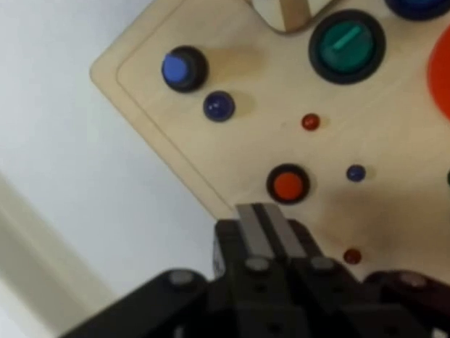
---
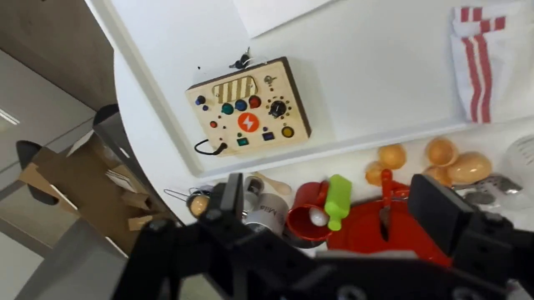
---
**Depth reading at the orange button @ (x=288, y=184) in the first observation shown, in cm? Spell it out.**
eighteen centimetres

